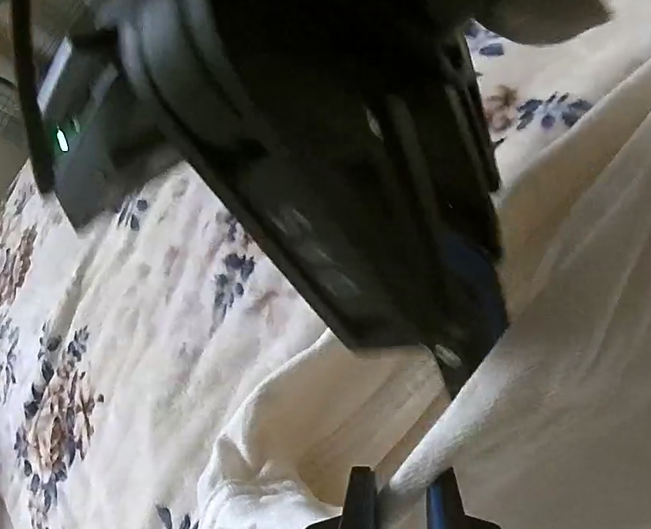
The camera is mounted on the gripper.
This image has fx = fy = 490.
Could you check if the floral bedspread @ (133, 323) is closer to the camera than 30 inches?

Yes.

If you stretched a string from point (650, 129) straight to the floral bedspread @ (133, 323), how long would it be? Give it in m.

0.420 metres.

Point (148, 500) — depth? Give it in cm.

31.6 centimetres.

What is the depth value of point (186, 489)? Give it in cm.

29.2 centimetres.

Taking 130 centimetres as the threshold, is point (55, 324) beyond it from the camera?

No.

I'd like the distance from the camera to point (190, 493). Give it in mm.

290 millimetres.

